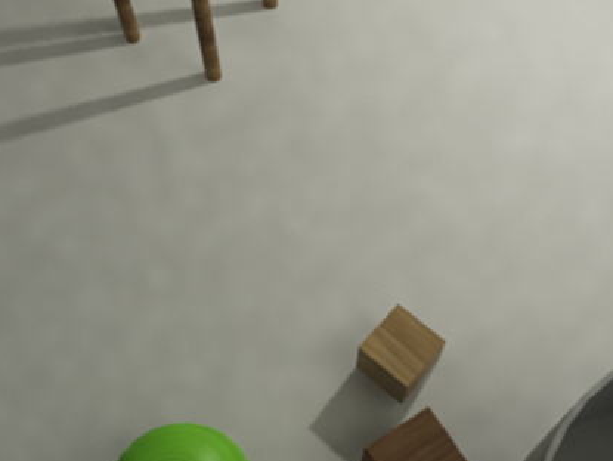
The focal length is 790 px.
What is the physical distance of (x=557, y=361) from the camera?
0.49 meters

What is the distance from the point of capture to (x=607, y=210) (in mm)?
536

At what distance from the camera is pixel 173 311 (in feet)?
1.66

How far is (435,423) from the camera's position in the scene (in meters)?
0.42

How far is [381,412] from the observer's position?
472 millimetres

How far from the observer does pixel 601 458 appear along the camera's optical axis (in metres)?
0.45

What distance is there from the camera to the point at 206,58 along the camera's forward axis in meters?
0.57

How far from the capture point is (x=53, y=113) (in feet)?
1.90

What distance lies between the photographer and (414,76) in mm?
593

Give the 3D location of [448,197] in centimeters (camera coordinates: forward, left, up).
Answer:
(54.3, -9.8, 2.3)
